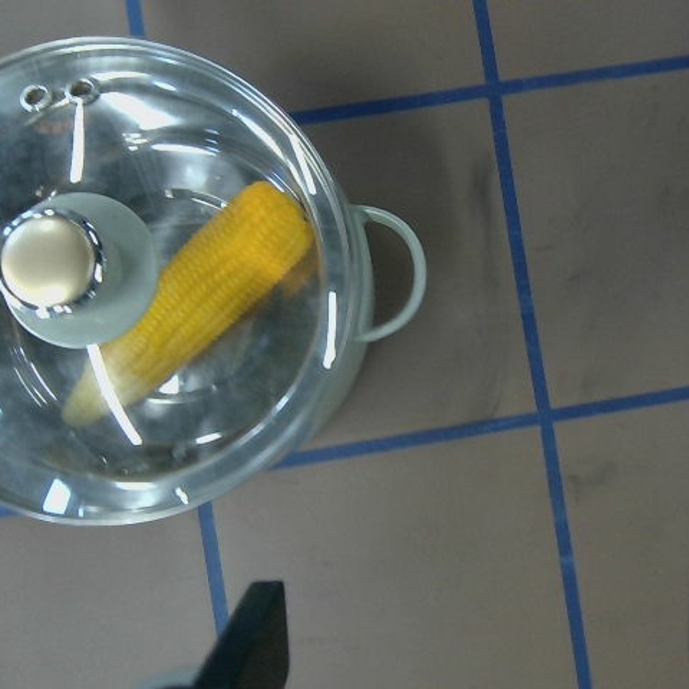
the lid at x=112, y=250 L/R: left
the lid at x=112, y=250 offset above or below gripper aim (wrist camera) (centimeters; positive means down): -8.7
